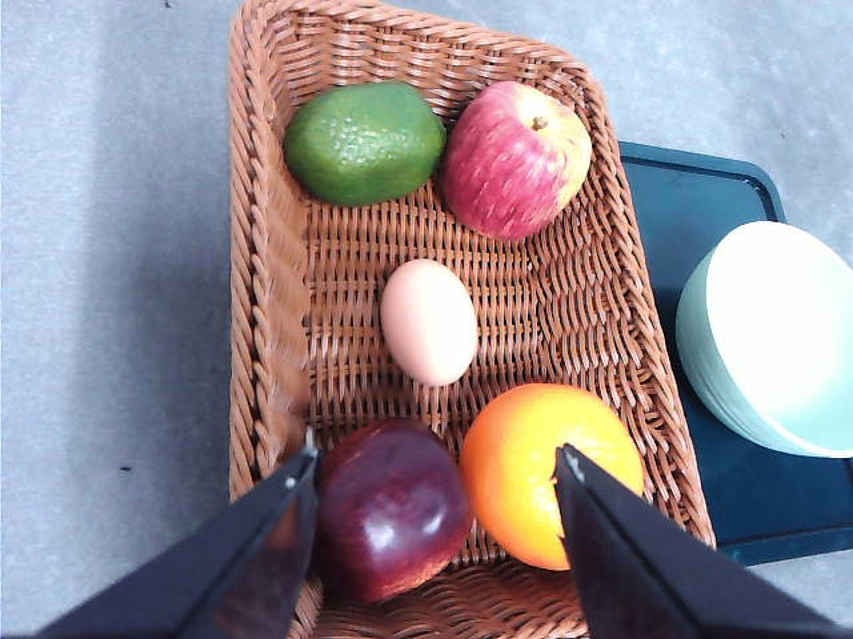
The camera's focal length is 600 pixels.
> If this image were split down the middle into two tiles, which tile would lack the part of the basket at <564, 305>, right or left?
left
> From the camera's view, would pushing the green avocado-like fruit at <365, 143> on its left side make it slide toward the red-yellow apple at <520, 147>?
yes
